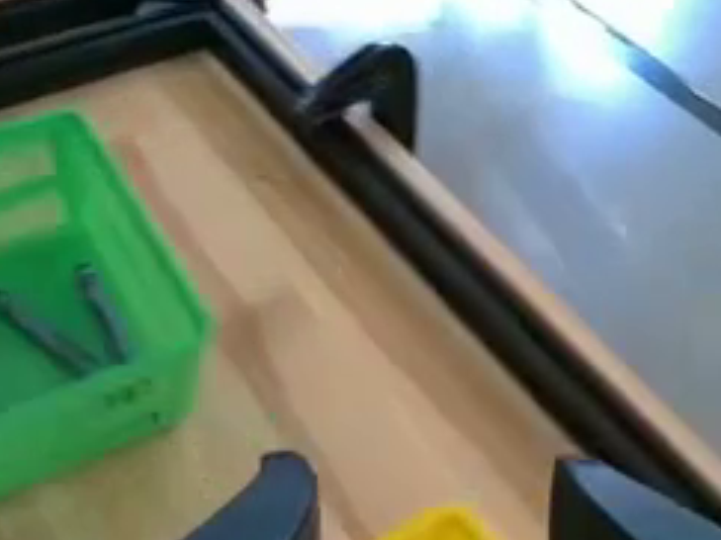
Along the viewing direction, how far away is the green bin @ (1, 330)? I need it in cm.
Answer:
Depth: 40 centimetres.
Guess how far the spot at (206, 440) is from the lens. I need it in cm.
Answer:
37 centimetres, roughly.
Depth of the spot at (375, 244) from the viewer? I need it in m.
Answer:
Its depth is about 0.45 metres.
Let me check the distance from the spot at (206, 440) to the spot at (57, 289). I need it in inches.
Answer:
Around 4 inches.
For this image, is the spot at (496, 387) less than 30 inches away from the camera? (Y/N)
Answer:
Y
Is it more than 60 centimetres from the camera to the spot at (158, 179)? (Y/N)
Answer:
N
